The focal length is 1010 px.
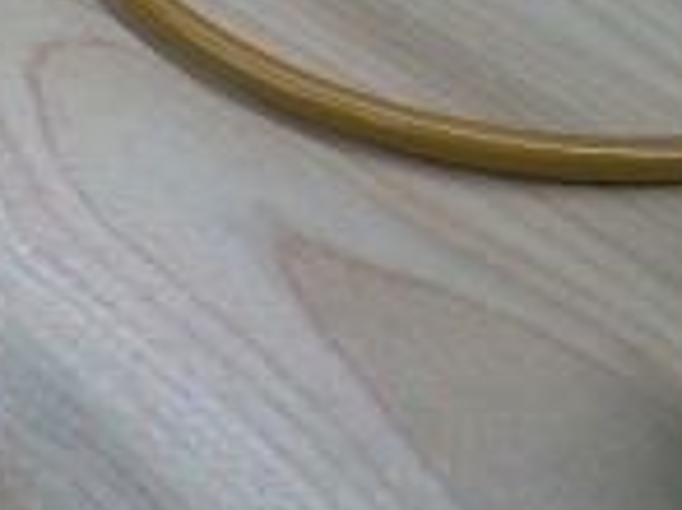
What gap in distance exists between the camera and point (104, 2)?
0.468ft

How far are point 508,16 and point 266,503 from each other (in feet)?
0.261

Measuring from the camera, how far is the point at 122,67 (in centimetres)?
13.7

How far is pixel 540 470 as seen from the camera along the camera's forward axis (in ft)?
0.370

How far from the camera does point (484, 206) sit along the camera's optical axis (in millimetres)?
131

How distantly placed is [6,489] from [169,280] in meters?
0.031

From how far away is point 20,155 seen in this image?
12.9 centimetres

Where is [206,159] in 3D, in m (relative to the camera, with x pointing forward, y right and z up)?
(0.131, -0.018, 0.012)

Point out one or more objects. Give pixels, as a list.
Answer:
- ring (517,150)

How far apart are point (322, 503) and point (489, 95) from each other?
0.204 feet

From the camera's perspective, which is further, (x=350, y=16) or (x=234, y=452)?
(x=350, y=16)

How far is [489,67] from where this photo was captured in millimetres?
143

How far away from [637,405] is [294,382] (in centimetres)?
3.9

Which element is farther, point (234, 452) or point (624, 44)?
point (624, 44)

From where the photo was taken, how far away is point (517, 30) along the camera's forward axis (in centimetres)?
14.7

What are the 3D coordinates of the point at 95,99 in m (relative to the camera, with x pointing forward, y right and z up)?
(0.134, -0.033, 0.021)

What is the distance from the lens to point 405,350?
11.9cm
